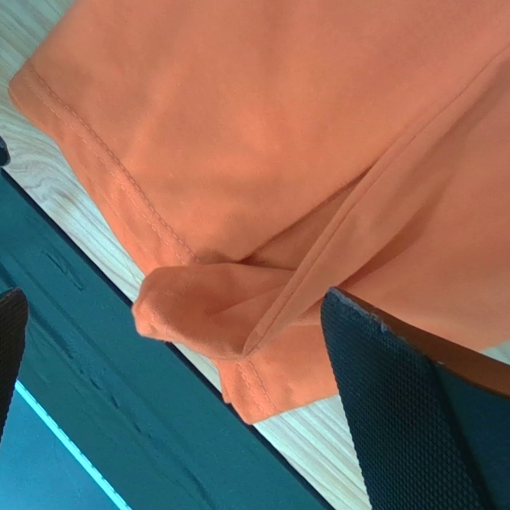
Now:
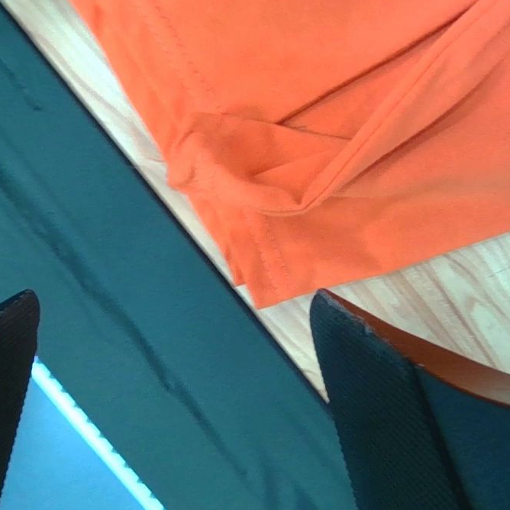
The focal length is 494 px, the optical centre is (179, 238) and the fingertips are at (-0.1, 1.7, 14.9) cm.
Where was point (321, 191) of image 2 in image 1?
[272, 319]
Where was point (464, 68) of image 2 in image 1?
[384, 210]
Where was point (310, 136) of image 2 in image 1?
[266, 271]
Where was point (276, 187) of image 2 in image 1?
[234, 319]
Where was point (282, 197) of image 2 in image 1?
[240, 328]
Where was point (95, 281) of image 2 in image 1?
[145, 424]
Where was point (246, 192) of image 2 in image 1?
[207, 327]
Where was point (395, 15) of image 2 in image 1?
[318, 177]
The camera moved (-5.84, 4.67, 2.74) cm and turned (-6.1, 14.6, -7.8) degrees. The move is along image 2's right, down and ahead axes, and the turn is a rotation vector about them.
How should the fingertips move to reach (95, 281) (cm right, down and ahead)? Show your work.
Same point in image 1: (145, 424)
Lens distortion: small
Corrected for the turn = (145, 424) rotated by (6.1, -14.6, 7.8) degrees = (-6, 360)
Disparity in x = -6 − 95 = -101 px
Pixels from centre = -6 − 179 = -185 px
Depth = (focal length × move right − pixels from centre × move ahead) ÷ disparity = (494 × (-5.84) − (-185) × 2.74) ÷ (-101) = (-2884.96 − (-506.9)) ÷ (-101) = -2378.06 ÷ (-101) = 23.5 cm
Right of the camera = (x − centre x) × depth ÷ focal length = (95 − 179) × 23.5 ÷ 494 = -4.0 cm
Down from the camera = (y − centre y) × depth ÷ focal length = (281 − 238) × 23.5 ÷ 494 = 2.0 cm
Offset = (right, down, depth) − fingertips = (-4.0, 2.0, 23.5) − (-0.1, 1.7, 14.9) = (-3.9, 0.3, 8.6) cm
Between the fingers? no
